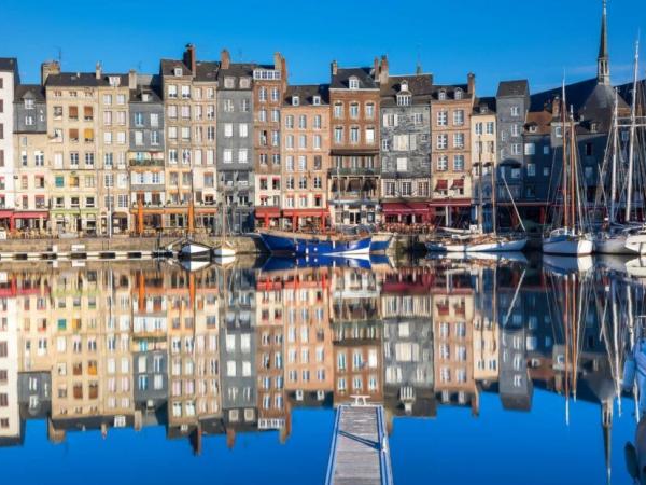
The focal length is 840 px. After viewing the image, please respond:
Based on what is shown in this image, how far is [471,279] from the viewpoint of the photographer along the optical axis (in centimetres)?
4205

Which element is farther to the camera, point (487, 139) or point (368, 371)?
point (487, 139)

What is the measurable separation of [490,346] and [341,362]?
436 cm

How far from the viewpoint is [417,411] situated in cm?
1643

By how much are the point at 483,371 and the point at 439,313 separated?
33.0 feet

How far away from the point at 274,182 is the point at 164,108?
1169 cm

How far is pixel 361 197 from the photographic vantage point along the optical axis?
75.8 m

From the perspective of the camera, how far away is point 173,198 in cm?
7423

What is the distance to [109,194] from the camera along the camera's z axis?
235 feet

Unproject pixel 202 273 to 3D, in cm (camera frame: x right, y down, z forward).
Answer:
(-704, 180, 4933)

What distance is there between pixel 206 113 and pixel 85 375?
56498 mm

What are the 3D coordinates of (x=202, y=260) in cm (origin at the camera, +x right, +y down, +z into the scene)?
(-886, 131, 6210)

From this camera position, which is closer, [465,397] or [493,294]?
[465,397]

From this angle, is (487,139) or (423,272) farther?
(487,139)

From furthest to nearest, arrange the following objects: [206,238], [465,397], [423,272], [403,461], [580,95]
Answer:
[580,95], [206,238], [423,272], [465,397], [403,461]

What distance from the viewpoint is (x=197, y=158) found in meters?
74.9

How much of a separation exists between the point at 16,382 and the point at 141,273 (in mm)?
29540

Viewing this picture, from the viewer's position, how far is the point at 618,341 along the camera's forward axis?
2230 cm

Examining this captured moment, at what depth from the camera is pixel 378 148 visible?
76221mm

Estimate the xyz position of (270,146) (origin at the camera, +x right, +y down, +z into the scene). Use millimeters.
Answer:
(-4707, -8685, 75846)

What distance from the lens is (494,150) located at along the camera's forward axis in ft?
248

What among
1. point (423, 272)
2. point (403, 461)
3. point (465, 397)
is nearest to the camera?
point (403, 461)

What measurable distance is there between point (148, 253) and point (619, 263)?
113ft
